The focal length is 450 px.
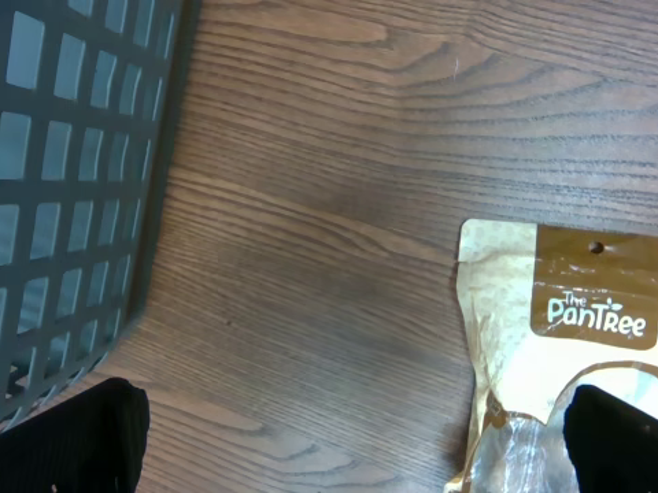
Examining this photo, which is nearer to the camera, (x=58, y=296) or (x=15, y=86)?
(x=15, y=86)

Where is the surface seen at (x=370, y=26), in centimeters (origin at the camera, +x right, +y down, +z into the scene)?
(2.7, -13.9, 27.9)

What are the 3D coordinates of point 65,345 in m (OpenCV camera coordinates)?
(-0.141, 0.053, 0.244)

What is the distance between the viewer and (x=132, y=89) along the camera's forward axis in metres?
0.24

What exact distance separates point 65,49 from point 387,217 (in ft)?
0.62

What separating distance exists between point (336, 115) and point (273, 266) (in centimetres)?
11.0

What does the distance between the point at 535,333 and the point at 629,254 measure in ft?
0.24

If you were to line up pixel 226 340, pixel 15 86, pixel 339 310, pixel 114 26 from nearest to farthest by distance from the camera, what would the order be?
1. pixel 15 86
2. pixel 114 26
3. pixel 339 310
4. pixel 226 340

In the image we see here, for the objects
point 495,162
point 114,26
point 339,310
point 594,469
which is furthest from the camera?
point 339,310

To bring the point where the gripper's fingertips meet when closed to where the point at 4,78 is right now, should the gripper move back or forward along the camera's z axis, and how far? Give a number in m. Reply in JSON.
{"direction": "forward", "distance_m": 0.071}

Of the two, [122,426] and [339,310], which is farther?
[339,310]

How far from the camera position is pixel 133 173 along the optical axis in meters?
0.26

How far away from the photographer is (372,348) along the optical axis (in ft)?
0.98

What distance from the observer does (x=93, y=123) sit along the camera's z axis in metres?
0.22

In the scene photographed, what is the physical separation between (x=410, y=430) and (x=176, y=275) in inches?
7.84

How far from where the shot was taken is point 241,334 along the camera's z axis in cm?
32.3

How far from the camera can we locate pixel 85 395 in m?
0.08

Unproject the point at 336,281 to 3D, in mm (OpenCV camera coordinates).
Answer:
(5, 24, 301)

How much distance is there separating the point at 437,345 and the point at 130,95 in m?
0.23

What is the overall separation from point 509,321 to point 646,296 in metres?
0.08

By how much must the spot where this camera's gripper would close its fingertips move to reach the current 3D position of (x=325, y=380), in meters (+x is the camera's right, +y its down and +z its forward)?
(-0.006, 0.059, 0.216)

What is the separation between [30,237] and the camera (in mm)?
199

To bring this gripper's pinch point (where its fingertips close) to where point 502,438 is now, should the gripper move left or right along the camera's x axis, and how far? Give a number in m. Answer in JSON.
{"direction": "right", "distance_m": 0.095}

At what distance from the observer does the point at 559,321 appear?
0.791 feet

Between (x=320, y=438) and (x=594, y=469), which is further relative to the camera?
(x=320, y=438)

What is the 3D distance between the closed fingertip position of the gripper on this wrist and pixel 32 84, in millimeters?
175

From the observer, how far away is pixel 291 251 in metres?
0.31
